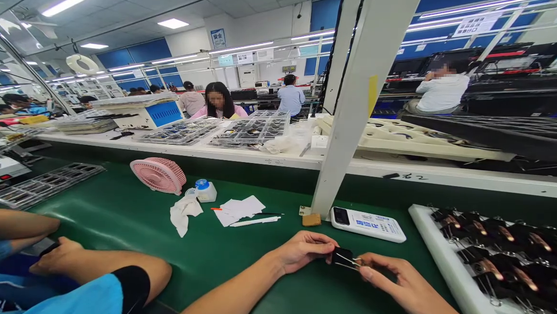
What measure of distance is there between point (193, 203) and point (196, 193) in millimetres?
87

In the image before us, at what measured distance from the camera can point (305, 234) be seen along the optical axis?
348 millimetres

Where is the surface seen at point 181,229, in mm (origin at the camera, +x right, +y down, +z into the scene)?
(-282, 280, 401)

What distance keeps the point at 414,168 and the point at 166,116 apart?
0.924 metres

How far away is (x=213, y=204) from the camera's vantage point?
49.1 cm

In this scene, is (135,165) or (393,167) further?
(135,165)

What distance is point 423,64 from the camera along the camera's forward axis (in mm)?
2623

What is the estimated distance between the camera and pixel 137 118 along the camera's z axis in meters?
0.613

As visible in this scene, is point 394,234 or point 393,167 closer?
point 393,167

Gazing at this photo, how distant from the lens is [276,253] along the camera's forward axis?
0.311m

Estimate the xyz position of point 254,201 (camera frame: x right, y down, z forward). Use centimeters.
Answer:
(-8.6, 19.7, 50.5)

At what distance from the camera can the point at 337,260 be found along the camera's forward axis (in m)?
0.291

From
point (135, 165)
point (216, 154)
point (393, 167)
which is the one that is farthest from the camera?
point (135, 165)

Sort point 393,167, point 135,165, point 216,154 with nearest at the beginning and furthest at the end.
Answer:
1. point 393,167
2. point 216,154
3. point 135,165

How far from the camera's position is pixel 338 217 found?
440 mm

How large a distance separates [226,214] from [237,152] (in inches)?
10.59

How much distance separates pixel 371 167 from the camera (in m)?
0.347

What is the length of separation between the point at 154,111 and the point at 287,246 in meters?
0.825

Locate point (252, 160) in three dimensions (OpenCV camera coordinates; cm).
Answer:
(-7.1, 1.0, 38.7)

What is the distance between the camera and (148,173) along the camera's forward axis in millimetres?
466

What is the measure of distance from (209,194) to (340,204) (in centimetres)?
42.9

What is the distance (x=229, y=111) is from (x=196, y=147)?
0.896m

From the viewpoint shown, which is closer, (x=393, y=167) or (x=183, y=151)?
(x=393, y=167)
